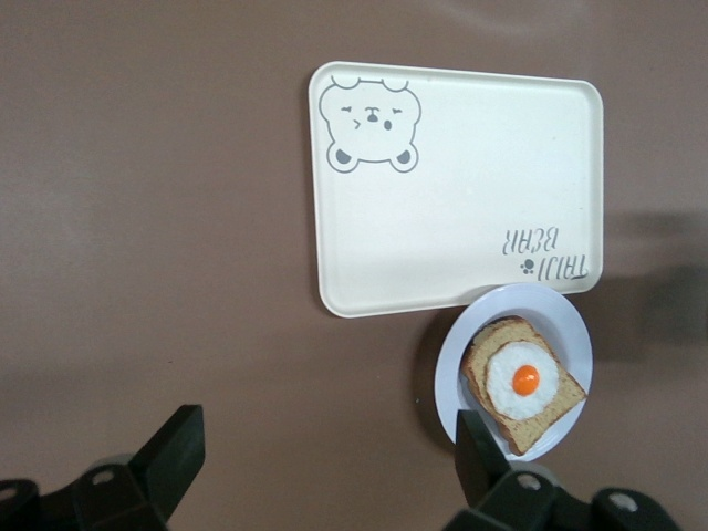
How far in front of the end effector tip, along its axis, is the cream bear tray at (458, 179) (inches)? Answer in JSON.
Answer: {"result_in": 13.7}
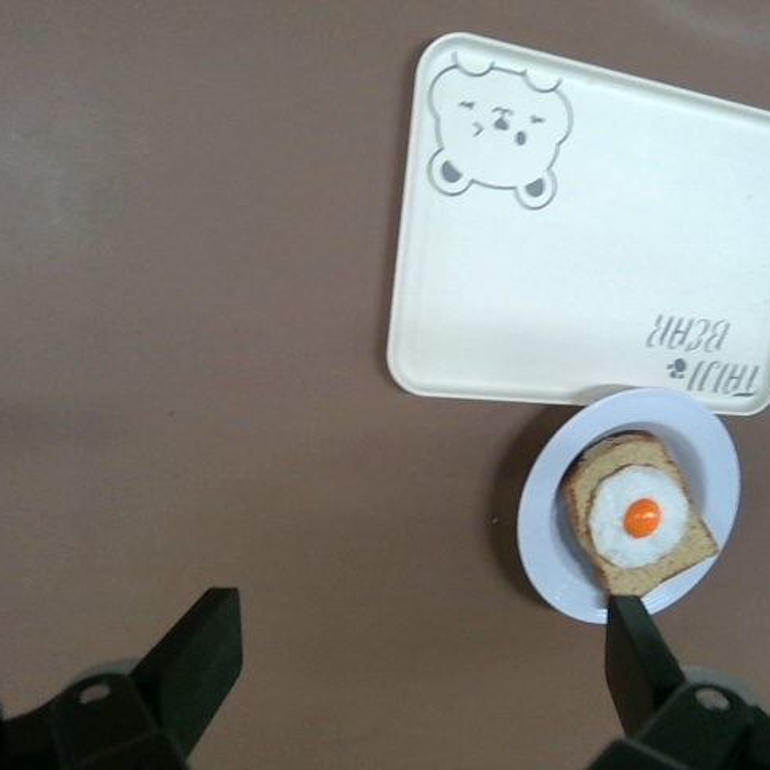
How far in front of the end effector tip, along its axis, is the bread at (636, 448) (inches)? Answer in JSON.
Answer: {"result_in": 14.7}
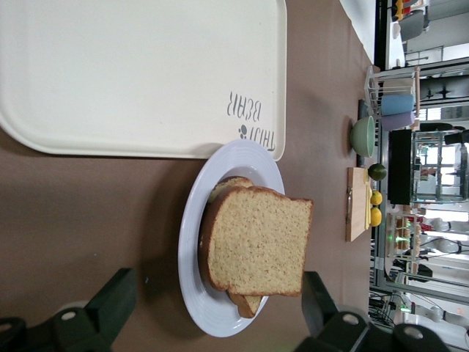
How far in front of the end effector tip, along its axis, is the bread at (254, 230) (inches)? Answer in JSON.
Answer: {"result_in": 5.0}
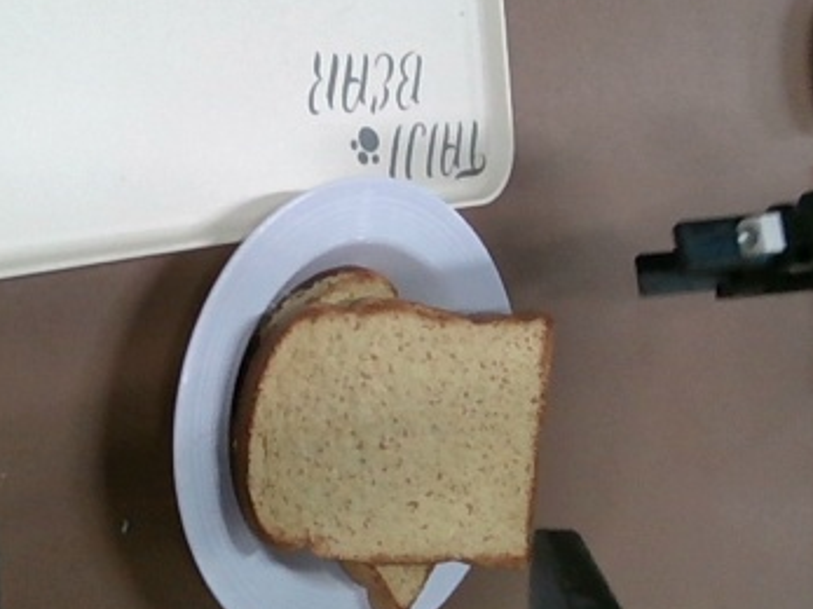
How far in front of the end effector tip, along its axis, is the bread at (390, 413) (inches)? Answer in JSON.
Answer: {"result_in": 8.7}
